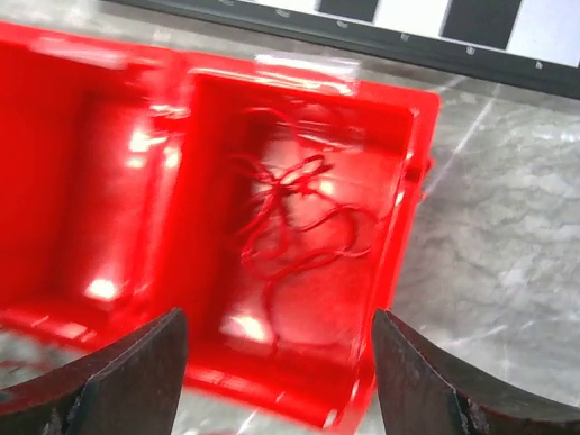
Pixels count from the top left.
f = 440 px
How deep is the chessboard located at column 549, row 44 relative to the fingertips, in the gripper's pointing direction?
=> about 151 mm
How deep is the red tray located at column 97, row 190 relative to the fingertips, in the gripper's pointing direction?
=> about 148 mm
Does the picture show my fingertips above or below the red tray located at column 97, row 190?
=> below
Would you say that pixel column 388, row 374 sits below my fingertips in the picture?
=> yes
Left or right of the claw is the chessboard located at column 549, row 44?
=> right
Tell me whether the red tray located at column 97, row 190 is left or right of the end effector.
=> left
